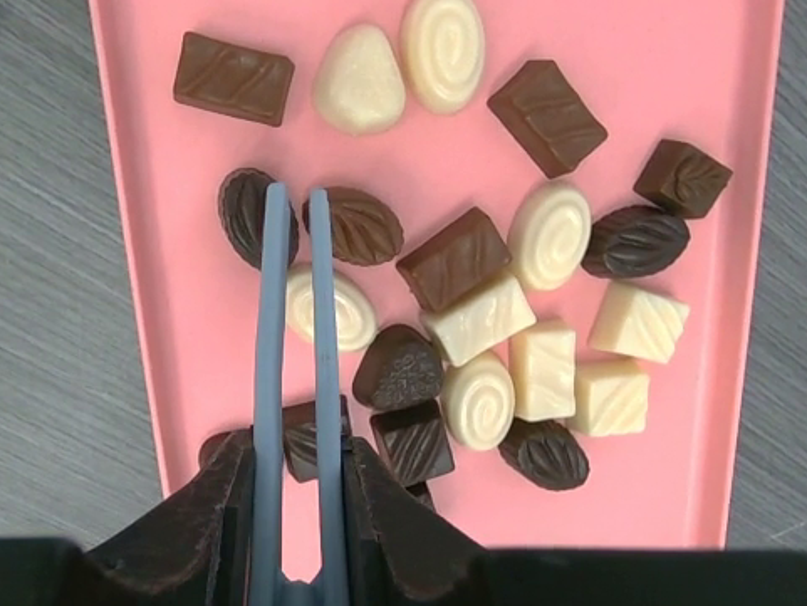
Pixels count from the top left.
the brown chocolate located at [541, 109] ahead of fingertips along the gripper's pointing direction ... 11.6 cm.
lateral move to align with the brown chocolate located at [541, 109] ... Right by 7.5 cm.
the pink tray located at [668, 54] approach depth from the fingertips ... 14.2 cm.
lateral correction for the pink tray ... Right by 12.3 cm.
